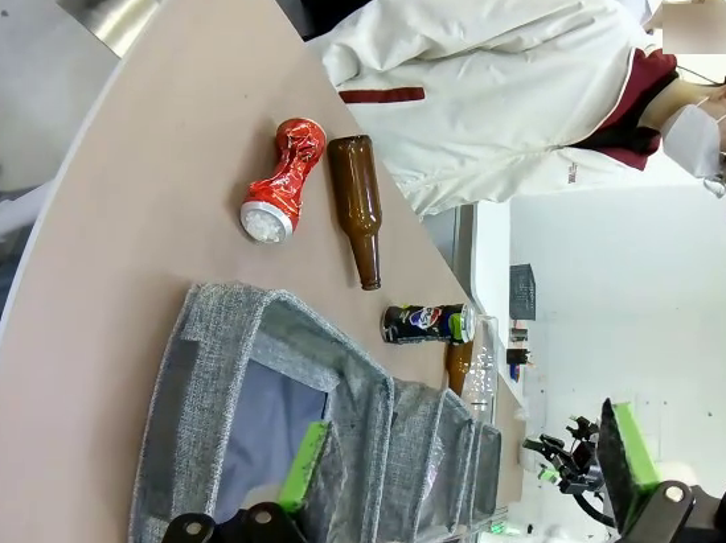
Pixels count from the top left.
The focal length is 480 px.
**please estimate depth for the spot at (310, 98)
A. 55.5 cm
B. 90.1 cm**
A.

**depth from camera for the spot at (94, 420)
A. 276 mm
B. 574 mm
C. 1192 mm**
A.

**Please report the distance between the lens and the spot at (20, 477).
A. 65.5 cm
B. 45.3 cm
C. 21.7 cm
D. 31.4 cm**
C.

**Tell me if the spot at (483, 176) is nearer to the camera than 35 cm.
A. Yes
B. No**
B.

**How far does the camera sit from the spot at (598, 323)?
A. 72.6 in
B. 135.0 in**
B.

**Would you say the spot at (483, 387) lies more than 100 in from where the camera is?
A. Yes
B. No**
B.

